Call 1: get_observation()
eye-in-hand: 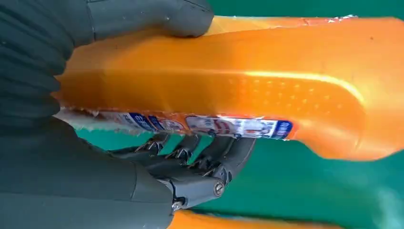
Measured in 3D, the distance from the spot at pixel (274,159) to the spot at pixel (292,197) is 2.2 inches.
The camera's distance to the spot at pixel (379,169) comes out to 6.8 inches.
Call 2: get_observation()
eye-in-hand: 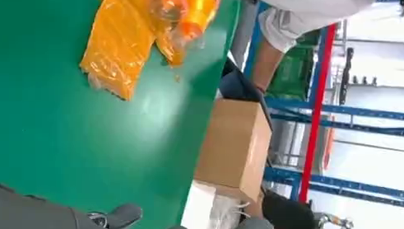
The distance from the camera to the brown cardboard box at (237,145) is 34.4 inches.
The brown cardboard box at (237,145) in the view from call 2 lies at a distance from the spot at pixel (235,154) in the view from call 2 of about 0.9 inches.
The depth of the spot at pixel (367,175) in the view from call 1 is 7.1 inches.
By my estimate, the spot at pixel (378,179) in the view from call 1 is 7.0 inches from the camera.
